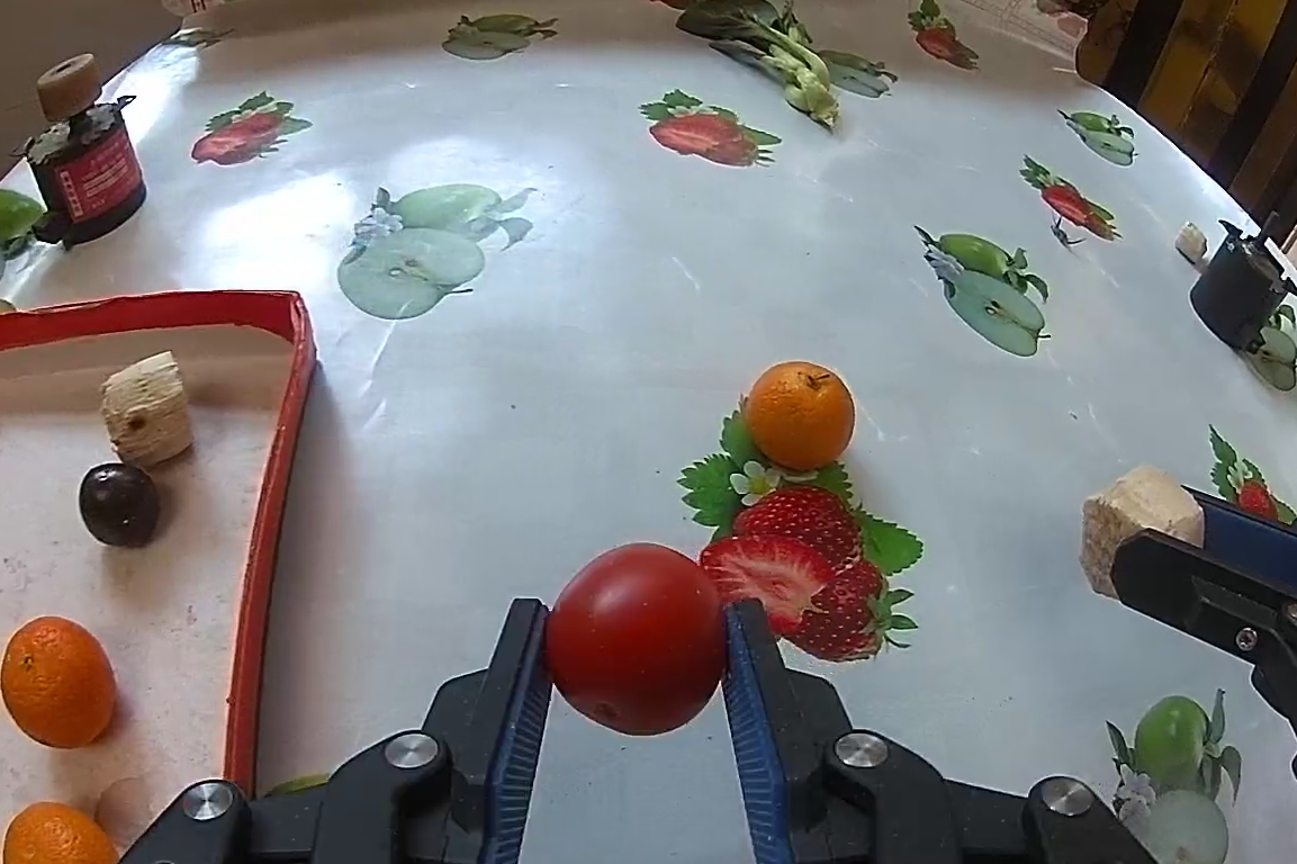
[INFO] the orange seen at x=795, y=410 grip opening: 3.4 cm
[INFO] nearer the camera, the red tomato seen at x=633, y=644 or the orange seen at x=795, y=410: the red tomato
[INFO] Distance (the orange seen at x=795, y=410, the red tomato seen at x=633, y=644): 12.2 cm
